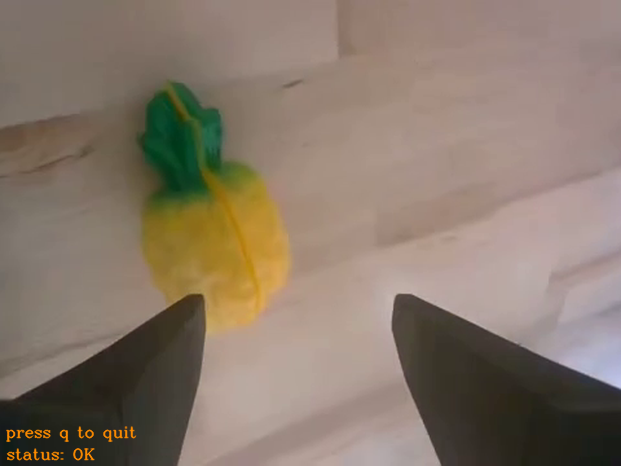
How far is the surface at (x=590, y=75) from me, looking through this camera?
About 22.4 cm
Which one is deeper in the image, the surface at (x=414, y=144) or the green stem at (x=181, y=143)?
The surface at (x=414, y=144)
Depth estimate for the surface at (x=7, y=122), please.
About 11.7 cm
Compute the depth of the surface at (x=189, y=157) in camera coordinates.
About 12.3 cm
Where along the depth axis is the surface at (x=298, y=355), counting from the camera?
About 22.6 cm
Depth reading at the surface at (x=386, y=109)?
About 17.7 cm
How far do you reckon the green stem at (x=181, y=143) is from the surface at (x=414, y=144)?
About 11.0 cm
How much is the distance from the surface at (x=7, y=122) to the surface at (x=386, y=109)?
About 13.7 cm
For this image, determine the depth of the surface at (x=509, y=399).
About 6.8 cm
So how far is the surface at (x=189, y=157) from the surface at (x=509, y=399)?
About 9.9 cm
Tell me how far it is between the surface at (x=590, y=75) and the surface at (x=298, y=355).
About 20.5 cm
